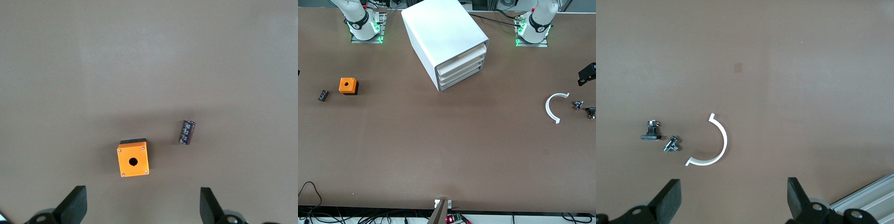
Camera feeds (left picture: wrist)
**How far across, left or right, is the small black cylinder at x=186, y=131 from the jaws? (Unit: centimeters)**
9.1 cm right

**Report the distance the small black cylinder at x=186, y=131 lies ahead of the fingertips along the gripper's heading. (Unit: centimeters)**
Approximately 35.1 cm

